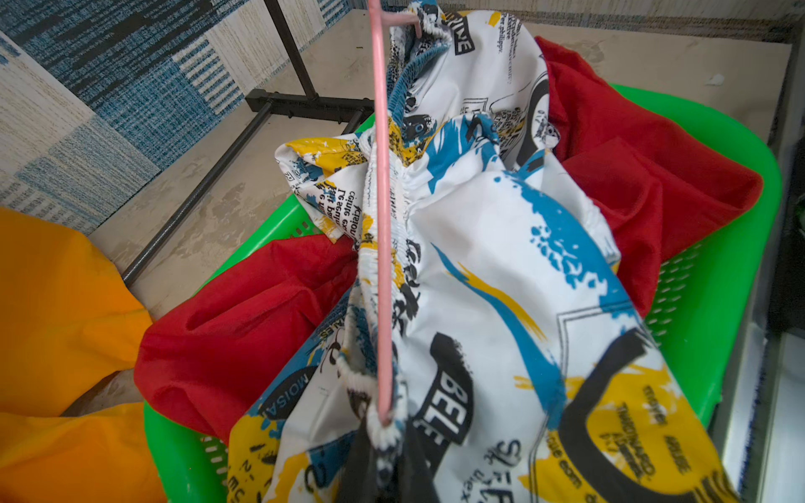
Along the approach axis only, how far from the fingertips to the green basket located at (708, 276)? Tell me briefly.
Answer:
The green basket located at (708, 276): 5.5 cm.
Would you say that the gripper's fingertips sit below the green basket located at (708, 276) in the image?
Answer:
Yes.
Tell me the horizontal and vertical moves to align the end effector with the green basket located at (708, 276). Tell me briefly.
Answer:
About 15.8 cm right and 1.2 cm up.
